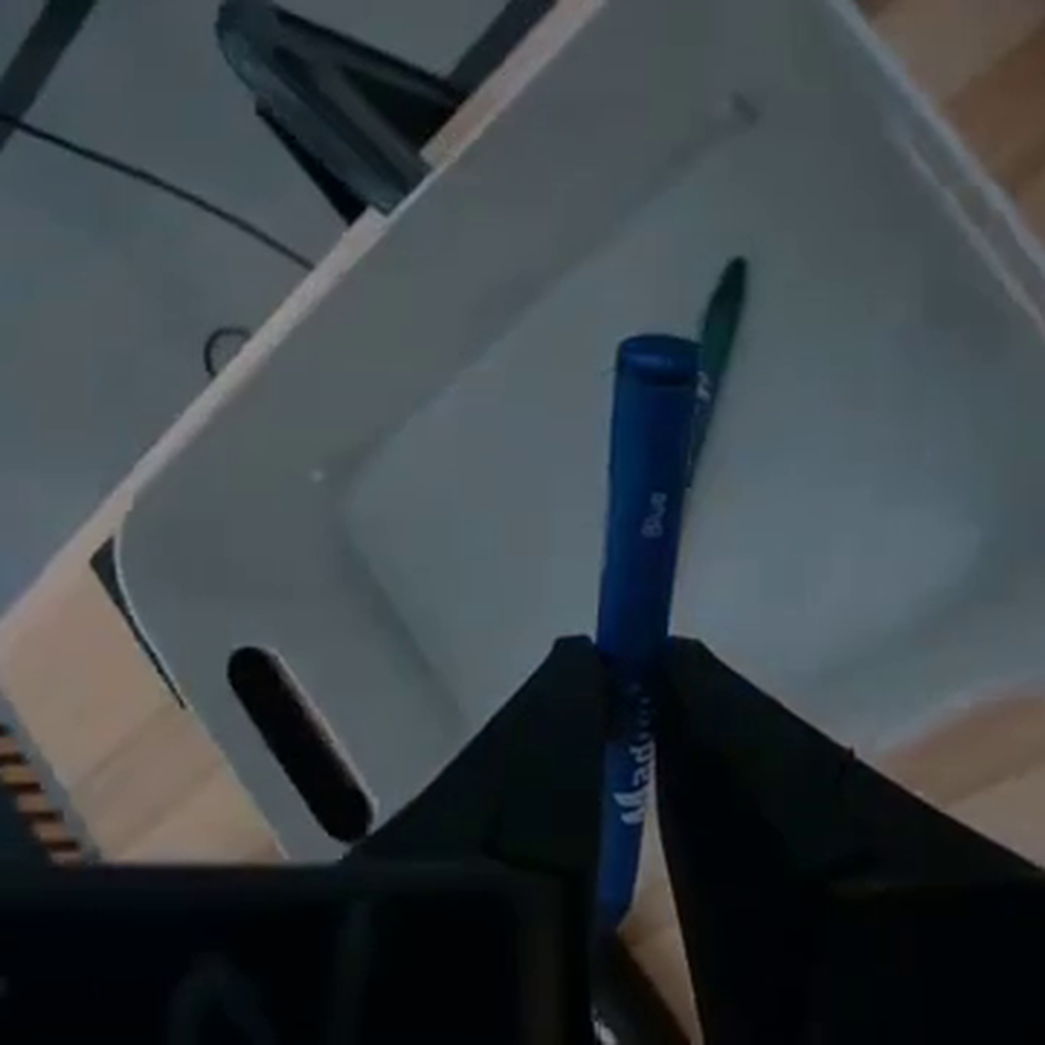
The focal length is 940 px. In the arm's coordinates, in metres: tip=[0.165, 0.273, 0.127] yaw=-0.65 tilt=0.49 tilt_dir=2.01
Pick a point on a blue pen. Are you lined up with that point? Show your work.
Blue pen: pixel (637, 552)
Where the gripper would land: (838, 542)
Error right in the picture ≈ 0.005 m, after correcting for the viewing angle (in raw pixels, the point is left of the landing spot)
Error up in the picture ≈ 0.019 m
Picture right, in the arm's axes = (cos(yaw), sin(yaw)) = (cos(-0.65), sin(-0.65)) = (0.796, -0.605)
Picture up, in the arm's axes = (-sin(yaw), cos(yaw)) = (0.605, 0.796)
Move = error right * picture right + error up * picture up = 0.005 * (0.796, -0.605) + 0.019 * (0.605, 0.796) = (0.015, 0.012) m
New position = tip + move = (0.165, 0.273) + (0.015, 0.012) = (0.180, 0.285) m
Distance to move = sqrt(0.015^2 + 0.012^2) = 0.019 m
Lined up (within 0.02 m)? 0.019 < 0.02, so yes
